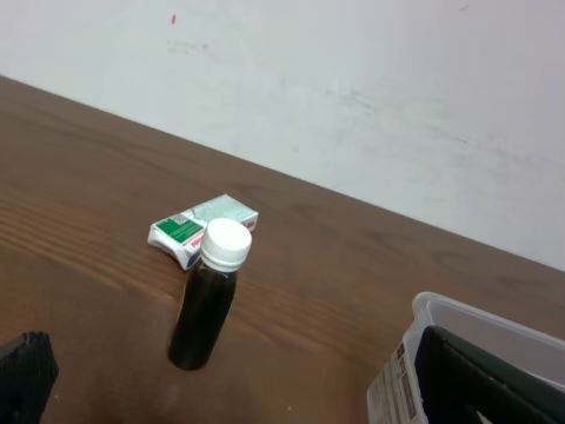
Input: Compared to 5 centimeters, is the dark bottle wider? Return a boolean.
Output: false
